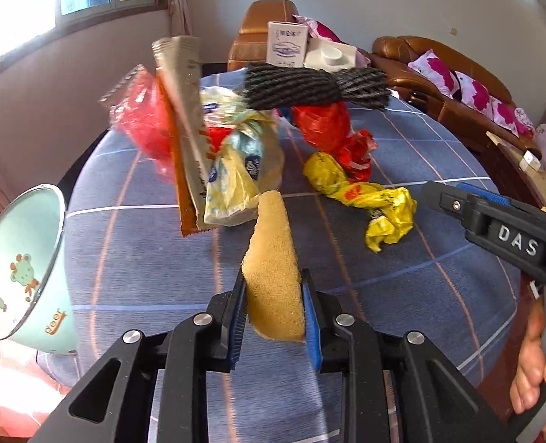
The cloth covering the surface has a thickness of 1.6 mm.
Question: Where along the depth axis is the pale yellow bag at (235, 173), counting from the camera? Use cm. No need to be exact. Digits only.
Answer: 15

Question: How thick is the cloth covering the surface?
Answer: 1.6 mm

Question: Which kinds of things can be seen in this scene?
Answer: Crumpled bags and wrappers, a cloth, a bowl-like container, a sofa, cushions

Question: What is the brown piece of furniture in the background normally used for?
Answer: It is used for sitting on.

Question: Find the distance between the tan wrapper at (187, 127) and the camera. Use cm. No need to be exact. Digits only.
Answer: 14

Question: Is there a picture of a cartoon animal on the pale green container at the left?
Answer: Yes, there is

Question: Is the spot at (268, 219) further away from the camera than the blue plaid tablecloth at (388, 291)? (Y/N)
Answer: N

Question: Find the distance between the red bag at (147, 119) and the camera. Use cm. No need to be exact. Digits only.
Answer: 12

